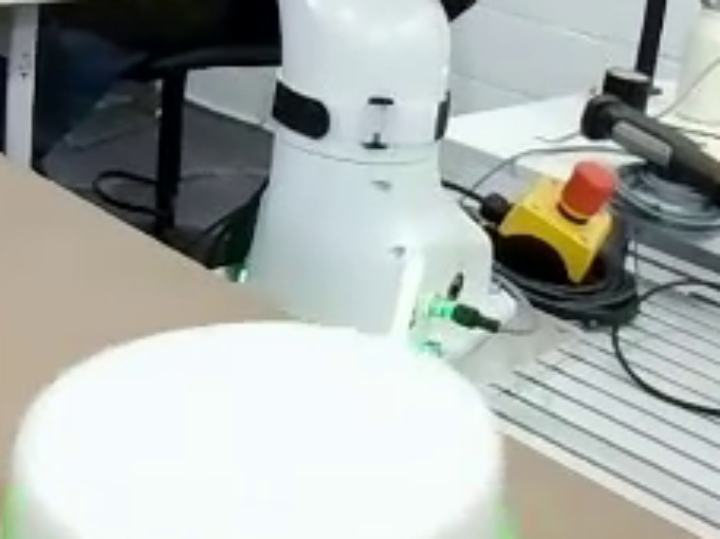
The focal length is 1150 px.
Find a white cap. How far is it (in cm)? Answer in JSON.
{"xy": [261, 505], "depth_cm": 10.9}
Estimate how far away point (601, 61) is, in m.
2.698
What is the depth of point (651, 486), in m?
0.664
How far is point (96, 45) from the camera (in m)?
2.313
